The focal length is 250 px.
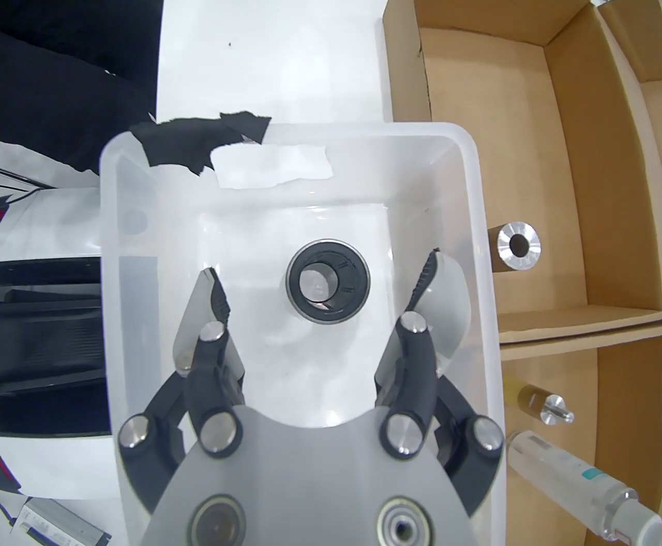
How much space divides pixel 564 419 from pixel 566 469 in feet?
0.128

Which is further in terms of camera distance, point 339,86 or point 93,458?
point 93,458

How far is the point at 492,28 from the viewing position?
247 mm

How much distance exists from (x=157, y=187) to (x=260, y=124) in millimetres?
86

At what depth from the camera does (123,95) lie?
1.069 feet

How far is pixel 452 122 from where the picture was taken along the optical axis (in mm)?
240

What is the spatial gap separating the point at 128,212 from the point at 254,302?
0.112 metres

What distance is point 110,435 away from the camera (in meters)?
0.386

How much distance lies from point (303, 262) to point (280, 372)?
11.3cm

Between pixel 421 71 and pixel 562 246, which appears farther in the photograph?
pixel 562 246

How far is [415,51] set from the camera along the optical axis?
184 millimetres

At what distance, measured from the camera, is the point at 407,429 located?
0.056 m

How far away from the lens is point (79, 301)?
47.9cm

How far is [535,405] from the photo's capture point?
183 mm

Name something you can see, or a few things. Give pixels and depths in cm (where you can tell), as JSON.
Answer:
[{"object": "clear plastic tray", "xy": [476, 207]}, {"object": "silver cylinder", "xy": [518, 245], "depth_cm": 18.5}, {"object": "white bottle", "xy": [569, 475], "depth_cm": 15.7}]

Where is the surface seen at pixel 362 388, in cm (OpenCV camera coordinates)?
(3.4, 11.2, 21.2)

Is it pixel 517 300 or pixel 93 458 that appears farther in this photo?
pixel 93 458

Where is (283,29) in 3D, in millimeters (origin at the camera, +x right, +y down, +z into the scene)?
(-40, -230, 237)
